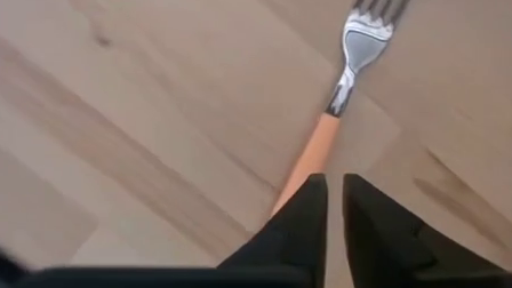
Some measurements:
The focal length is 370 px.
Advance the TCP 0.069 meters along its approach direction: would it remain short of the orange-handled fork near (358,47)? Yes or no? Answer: yes
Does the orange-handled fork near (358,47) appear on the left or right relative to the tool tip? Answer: right
